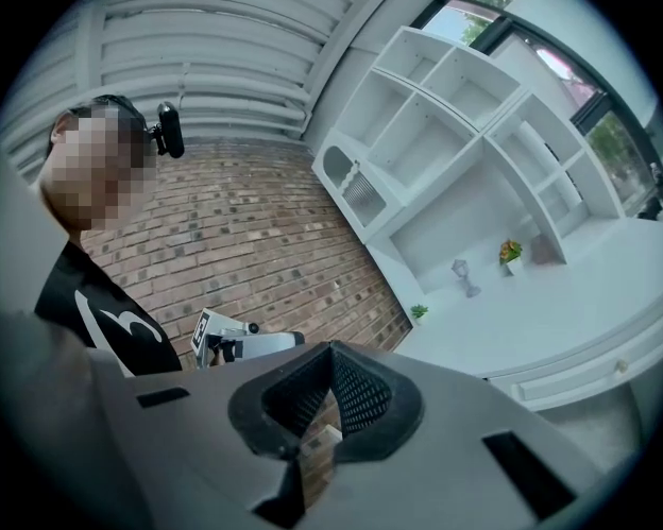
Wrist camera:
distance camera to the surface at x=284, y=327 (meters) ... 0.586
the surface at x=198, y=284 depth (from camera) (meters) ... 0.494
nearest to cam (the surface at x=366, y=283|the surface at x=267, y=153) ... surface at x=366, y=283
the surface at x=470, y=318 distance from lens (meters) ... 0.476
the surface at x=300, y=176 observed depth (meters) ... 1.102
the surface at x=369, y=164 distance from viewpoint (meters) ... 0.685
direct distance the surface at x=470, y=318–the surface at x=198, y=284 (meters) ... 1.018
